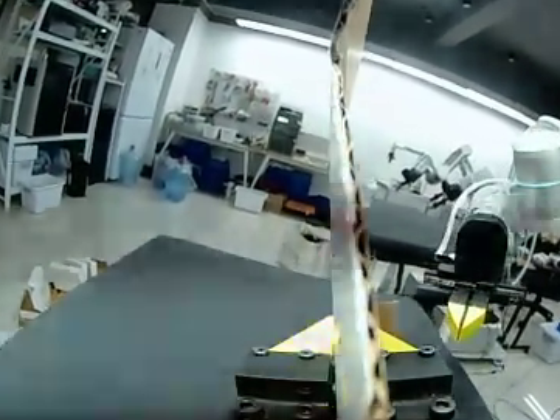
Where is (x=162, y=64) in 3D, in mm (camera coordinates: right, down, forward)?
(-1698, -1941, 3992)

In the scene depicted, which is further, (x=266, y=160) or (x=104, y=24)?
(x=266, y=160)

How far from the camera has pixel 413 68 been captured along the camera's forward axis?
4238mm

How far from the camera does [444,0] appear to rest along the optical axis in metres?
3.058

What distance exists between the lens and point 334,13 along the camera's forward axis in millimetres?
4062

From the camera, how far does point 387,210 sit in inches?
79.77

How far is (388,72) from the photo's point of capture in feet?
14.870

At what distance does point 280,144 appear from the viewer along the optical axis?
4.463m

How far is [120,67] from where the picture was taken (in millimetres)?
3351

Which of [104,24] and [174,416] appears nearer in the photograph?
[174,416]

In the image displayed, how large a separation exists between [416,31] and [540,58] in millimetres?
1902

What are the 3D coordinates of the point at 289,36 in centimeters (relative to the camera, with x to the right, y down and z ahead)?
(4.7, -268.8, 460.2)

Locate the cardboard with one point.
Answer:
[351, 225]

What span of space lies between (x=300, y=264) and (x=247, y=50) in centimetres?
381.8

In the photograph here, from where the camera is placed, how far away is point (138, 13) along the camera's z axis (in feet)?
13.190

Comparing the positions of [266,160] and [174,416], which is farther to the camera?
[266,160]

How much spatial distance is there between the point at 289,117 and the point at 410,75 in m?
2.048

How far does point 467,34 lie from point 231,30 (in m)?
3.550
